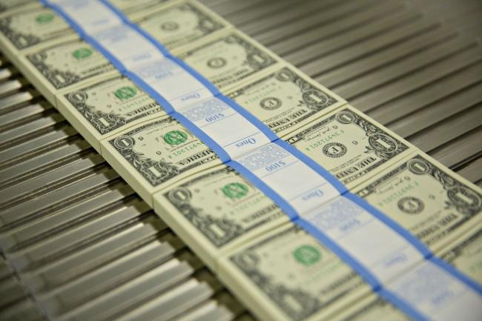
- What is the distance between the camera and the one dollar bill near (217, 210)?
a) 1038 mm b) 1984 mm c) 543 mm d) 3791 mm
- c
